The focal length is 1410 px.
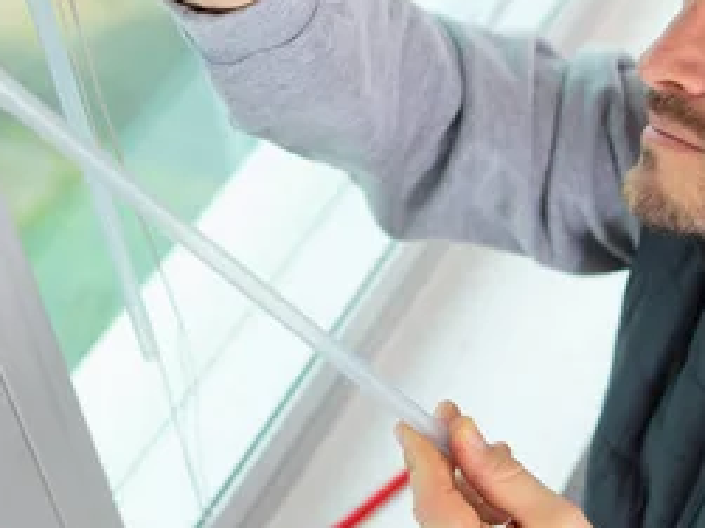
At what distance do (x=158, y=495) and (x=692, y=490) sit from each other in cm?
39

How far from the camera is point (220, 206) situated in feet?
4.21

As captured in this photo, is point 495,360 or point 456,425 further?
point 495,360

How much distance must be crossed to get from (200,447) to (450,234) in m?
0.26

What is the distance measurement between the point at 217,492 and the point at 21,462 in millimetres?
315

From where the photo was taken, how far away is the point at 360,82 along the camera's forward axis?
88 cm

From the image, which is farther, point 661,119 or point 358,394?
point 358,394

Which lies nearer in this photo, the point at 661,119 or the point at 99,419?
the point at 661,119

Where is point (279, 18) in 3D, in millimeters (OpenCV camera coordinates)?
(-42, -141, 802)

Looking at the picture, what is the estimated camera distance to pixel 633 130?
3.30 feet

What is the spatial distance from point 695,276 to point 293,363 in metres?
0.34

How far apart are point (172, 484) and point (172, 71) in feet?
1.28

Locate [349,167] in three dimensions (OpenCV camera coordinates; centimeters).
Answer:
(0, -7, 96)

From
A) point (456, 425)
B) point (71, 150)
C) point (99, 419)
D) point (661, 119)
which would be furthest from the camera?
point (99, 419)

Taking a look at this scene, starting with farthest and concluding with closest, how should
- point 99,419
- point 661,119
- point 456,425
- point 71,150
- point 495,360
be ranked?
point 495,360
point 99,419
point 661,119
point 456,425
point 71,150

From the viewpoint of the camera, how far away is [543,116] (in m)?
1.01

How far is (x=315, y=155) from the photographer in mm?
937

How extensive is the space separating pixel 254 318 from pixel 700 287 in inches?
15.0

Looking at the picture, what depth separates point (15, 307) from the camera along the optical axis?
74cm

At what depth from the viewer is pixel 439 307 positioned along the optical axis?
1322 millimetres

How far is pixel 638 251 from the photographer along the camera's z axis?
1.06 m

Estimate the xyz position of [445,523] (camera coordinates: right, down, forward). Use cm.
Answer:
(5, 14, 75)

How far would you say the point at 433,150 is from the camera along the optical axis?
0.99 m
